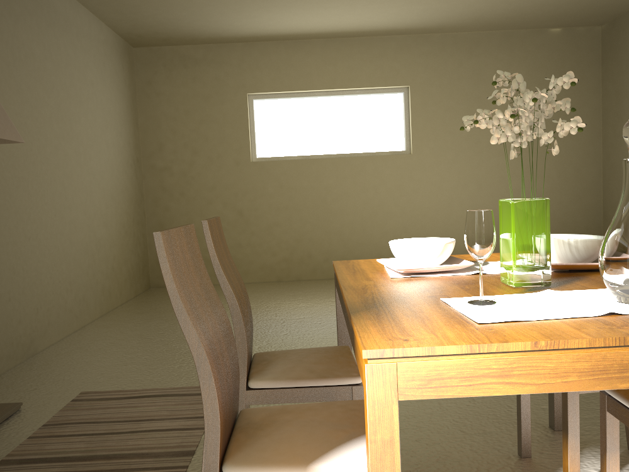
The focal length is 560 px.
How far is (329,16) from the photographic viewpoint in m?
6.04

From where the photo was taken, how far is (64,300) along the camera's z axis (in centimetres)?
466

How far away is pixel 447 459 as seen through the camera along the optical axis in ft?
7.32

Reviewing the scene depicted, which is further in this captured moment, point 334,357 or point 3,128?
point 3,128

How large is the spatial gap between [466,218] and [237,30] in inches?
223

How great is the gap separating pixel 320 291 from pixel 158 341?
7.54 feet

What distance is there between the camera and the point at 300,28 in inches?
254

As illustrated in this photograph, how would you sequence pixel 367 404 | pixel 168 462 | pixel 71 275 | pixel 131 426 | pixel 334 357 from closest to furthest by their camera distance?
pixel 367 404
pixel 334 357
pixel 168 462
pixel 131 426
pixel 71 275

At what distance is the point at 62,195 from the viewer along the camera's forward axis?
473cm

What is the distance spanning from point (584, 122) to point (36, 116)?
6174 mm

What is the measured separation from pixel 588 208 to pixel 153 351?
5666 millimetres

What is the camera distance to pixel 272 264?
23.3 ft

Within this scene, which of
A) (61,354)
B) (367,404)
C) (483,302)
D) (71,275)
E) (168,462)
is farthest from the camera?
(71,275)

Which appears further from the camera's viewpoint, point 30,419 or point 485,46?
point 485,46

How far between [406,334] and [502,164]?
6384 millimetres

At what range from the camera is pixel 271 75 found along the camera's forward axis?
694cm

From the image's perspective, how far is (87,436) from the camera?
8.62 feet

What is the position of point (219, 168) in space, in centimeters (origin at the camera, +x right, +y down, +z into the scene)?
(-119, -85, 701)

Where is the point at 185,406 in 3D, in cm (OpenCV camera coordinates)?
(-68, 90, 295)

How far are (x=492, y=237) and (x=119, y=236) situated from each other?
536 centimetres

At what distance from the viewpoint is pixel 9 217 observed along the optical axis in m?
3.88

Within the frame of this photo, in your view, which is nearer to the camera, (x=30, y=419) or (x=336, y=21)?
(x=30, y=419)

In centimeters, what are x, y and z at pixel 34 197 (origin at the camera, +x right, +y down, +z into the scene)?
(-212, -29, 425)
